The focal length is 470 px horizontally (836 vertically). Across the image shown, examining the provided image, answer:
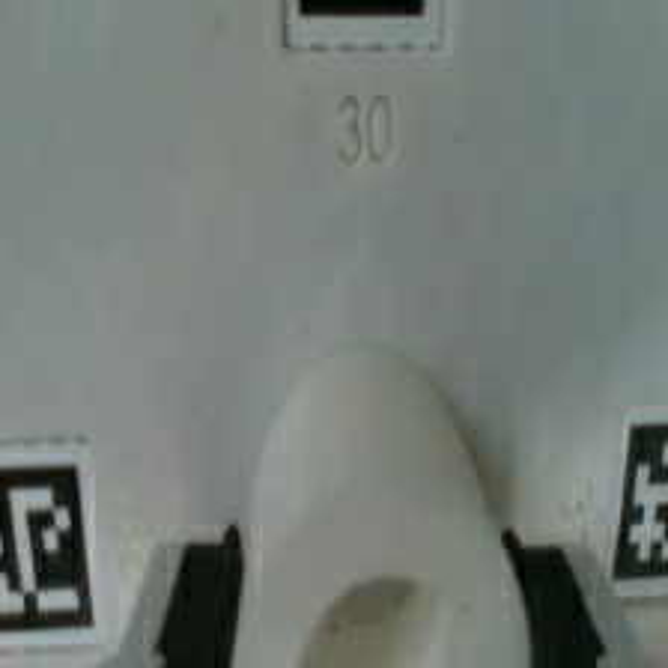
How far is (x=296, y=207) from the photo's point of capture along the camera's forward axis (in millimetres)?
75

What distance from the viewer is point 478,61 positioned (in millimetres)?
72

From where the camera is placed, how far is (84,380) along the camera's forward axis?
0.078m

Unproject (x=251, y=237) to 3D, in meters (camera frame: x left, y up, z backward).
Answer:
(0.014, 0.008, -0.075)

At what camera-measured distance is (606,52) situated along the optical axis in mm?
73

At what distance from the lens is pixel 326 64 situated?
71mm

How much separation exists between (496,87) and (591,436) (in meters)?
0.040

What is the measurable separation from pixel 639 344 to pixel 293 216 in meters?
0.061

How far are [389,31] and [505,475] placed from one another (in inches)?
1.90

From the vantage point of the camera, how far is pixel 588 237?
0.078 meters

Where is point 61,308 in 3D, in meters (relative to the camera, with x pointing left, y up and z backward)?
(0.044, 0.002, -0.076)

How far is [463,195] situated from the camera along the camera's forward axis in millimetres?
76

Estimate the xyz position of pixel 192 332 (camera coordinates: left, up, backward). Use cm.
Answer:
(2.4, 0.0, -7.7)

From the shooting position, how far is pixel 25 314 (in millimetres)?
75

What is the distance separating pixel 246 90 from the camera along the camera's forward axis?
0.071 m

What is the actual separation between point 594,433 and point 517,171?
0.104 feet

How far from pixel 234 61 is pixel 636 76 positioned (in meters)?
0.063

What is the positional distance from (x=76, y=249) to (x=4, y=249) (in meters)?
0.011
